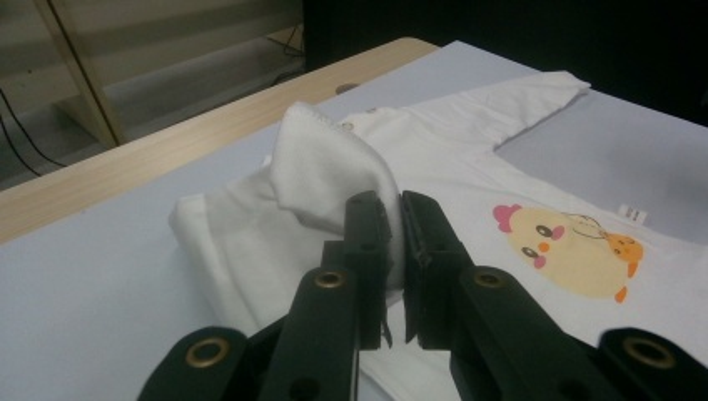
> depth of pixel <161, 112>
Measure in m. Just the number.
1.524
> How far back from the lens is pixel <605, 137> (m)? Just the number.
0.436
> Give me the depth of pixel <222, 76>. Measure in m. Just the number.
1.791
